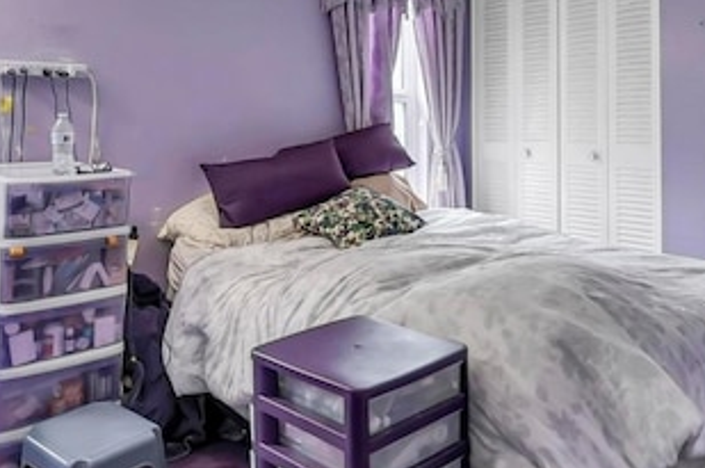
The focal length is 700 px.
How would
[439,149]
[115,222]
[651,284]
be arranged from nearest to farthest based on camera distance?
[651,284] < [115,222] < [439,149]

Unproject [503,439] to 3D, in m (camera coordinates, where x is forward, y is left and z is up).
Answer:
(1.67, -0.35, -0.47)

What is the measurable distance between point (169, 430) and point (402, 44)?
2.43 meters

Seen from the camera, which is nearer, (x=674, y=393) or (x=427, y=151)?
(x=674, y=393)

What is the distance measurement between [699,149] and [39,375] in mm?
2820

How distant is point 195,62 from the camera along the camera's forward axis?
3.21 m

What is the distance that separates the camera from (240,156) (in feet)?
11.2

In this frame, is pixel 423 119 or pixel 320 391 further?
pixel 423 119

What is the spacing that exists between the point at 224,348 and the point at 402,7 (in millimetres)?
2232

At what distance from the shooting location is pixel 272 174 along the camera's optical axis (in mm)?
3129

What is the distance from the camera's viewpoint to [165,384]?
2795mm

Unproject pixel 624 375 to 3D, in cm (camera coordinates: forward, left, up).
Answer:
(165, -64, -33)

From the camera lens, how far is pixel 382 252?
2.57m

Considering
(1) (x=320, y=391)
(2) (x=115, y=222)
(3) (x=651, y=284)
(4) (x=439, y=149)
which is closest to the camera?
(1) (x=320, y=391)

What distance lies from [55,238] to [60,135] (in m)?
0.51

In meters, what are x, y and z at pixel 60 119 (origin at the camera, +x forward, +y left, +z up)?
(2.66, 1.08, 0.43)

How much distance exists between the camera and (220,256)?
282 centimetres

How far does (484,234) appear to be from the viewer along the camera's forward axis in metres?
2.97

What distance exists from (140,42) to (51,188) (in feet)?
3.17

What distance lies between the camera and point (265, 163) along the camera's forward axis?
317cm

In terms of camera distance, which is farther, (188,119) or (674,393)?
(188,119)

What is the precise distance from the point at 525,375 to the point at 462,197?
8.59 ft

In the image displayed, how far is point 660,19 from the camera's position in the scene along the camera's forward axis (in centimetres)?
315
